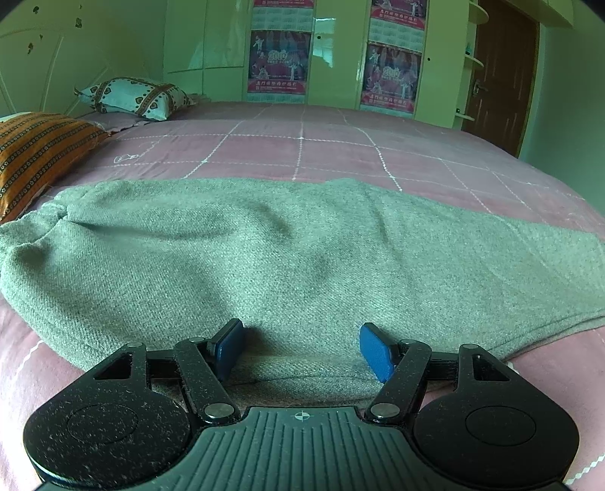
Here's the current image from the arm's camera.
how far between the point at (419, 263) and the point at (396, 128)
In metres, please. Answer: It's about 0.783 meters.
how far between the point at (423, 238) and the point at (152, 174)
In metres, please. Answer: It's about 0.376 meters.
how far between the point at (213, 52) and the point at (329, 231)
In metres, please. Answer: It's about 1.900 meters.
Determine whether the point at (152, 174) or the point at (450, 105) is closer to the camera. Answer: The point at (152, 174), it seems.
Who's farther from the camera here, the point at (329, 231) or the point at (396, 128)? Answer: The farther one is the point at (396, 128).
Of the point at (213, 52) and the point at (419, 263), which is a longer way from the camera? Answer: The point at (213, 52) is more distant.
In this picture, how far from the camera is the point at (423, 238)? In metres, please. Answer: Looks like 0.241 meters.
